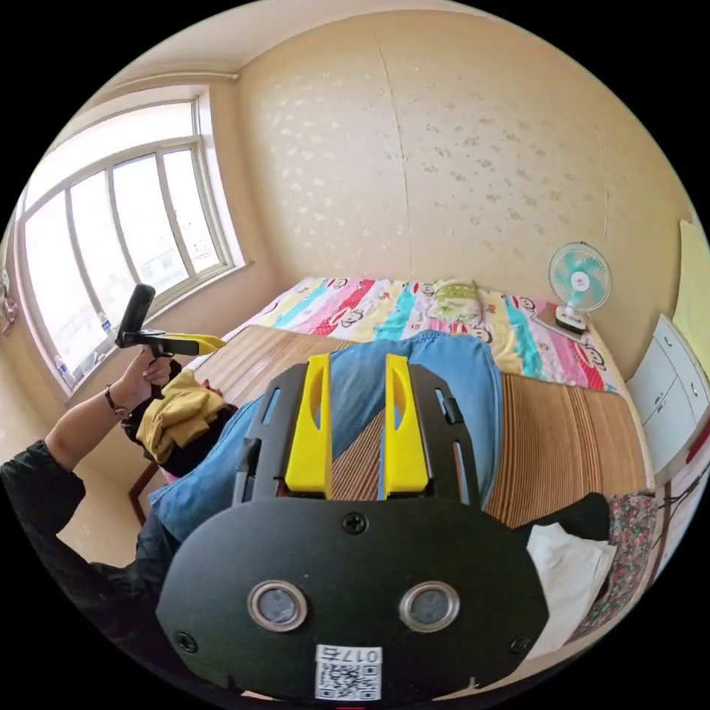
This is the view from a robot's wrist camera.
From where the picture was taken, the yellow garment @ (x=176, y=414) is about 45 centimetres away.
The camera sees pixel (x=337, y=345) at a depth of 92 centimetres.
Out of pixel (x=380, y=212) and pixel (x=271, y=210), closest to the camera is pixel (x=380, y=212).
